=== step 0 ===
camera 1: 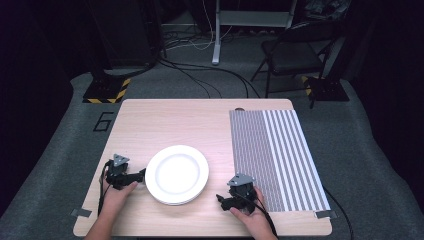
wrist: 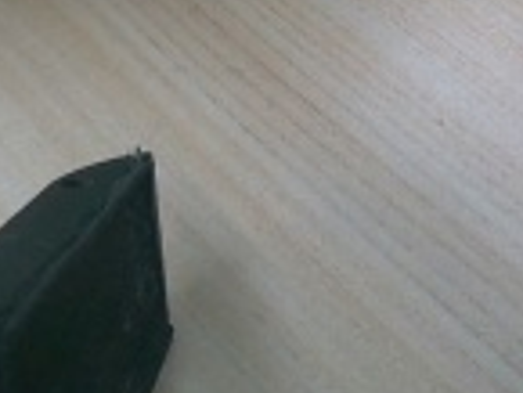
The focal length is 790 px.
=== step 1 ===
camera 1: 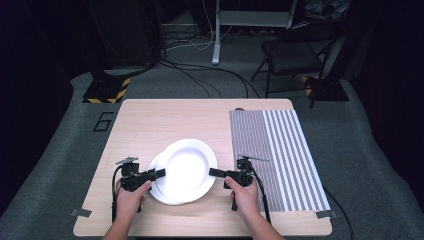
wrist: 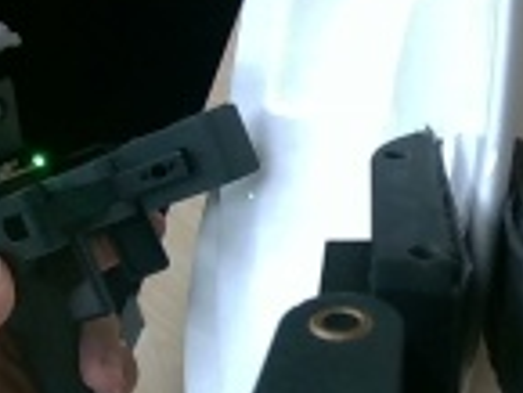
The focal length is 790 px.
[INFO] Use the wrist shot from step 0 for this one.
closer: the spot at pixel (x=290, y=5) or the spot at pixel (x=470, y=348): the spot at pixel (x=470, y=348)
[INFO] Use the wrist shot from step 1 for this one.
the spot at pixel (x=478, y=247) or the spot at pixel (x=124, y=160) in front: the spot at pixel (x=478, y=247)
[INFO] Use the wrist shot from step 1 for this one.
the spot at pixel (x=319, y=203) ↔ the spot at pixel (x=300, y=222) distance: 0.009 metres
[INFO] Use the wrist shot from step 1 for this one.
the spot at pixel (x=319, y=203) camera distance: 0.234 metres
